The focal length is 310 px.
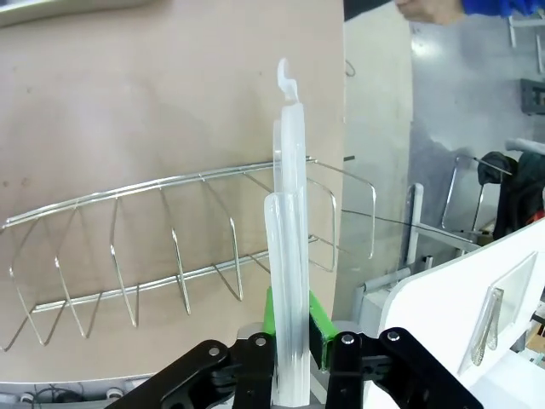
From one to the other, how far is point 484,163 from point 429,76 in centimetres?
60.4

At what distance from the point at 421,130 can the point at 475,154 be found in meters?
0.676

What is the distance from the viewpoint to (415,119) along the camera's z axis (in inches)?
60.18

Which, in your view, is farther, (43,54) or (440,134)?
(440,134)

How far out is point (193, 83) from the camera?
0.243 metres

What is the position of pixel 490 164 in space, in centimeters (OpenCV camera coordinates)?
(127.2, -28.4, 148.0)

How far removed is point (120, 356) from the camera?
0.271 metres

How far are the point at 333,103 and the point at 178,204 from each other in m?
0.184

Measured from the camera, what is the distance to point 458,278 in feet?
1.633

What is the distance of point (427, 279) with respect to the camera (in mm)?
450

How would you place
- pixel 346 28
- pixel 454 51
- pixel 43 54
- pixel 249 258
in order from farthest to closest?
pixel 454 51 > pixel 346 28 > pixel 249 258 > pixel 43 54

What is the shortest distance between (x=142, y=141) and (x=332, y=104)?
18.9 centimetres

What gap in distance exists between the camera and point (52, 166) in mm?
210

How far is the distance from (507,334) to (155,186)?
1.226 metres

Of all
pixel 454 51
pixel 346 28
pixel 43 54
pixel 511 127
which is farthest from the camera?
pixel 511 127

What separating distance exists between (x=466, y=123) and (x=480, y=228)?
34.07 inches

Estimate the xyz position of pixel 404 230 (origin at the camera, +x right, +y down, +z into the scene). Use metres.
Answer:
(0.761, 0.103, 1.667)

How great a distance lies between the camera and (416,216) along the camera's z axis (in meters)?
1.609

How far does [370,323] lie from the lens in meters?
1.598

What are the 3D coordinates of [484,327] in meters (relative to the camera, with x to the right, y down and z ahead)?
(0.559, 0.302, 0.637)

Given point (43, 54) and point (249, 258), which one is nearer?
point (43, 54)

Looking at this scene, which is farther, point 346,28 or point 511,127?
point 511,127

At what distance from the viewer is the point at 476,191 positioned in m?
1.931
